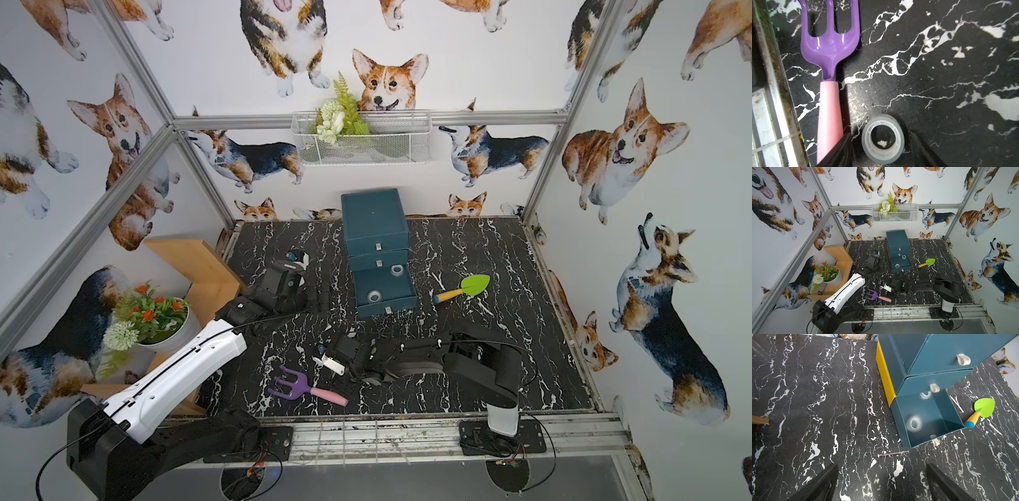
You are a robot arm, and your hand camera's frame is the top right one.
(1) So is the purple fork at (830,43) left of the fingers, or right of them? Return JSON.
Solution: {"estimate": "left"}
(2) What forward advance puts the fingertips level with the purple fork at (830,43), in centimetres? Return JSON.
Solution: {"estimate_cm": 4.9}
